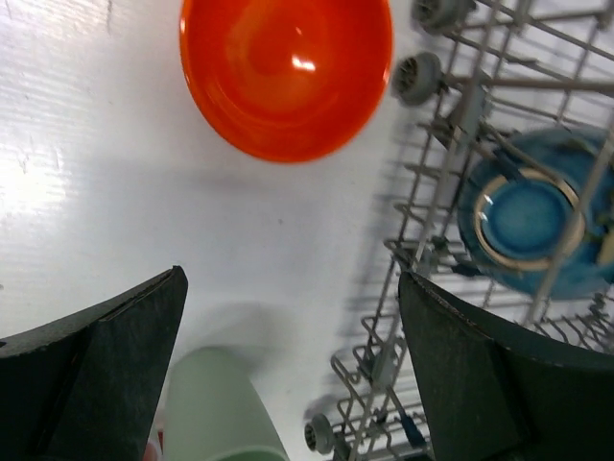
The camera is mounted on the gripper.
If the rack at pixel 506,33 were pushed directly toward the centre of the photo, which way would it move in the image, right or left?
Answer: left
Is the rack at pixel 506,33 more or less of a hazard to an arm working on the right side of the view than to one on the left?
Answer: more
